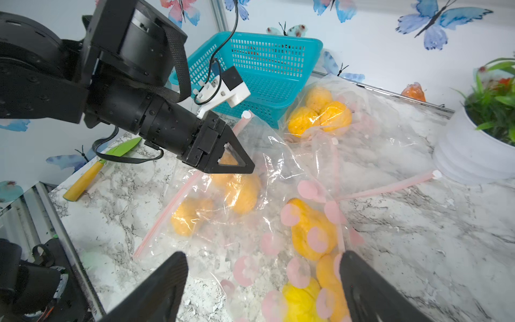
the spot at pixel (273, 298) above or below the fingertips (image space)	Below.
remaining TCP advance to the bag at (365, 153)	29.7 centimetres.
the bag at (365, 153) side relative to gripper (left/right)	Right.
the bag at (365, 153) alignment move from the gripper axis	Right: 23.0 centimetres, down: 7.6 centimetres.
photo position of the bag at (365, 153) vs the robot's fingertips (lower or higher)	Higher.
